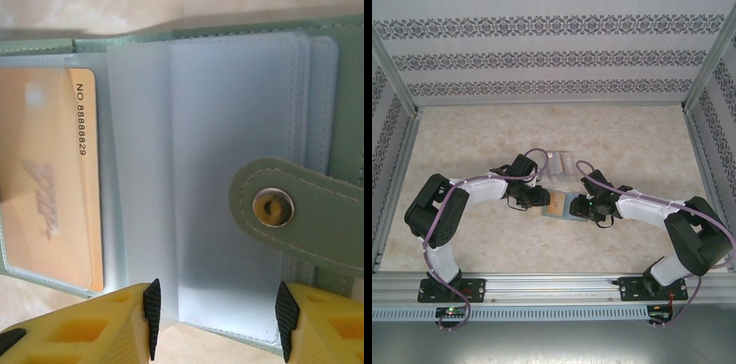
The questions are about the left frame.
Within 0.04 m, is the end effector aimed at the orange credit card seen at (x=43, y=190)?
No
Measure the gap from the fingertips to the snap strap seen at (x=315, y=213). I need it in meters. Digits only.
0.041
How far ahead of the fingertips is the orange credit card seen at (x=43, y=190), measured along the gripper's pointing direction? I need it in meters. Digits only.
0.042
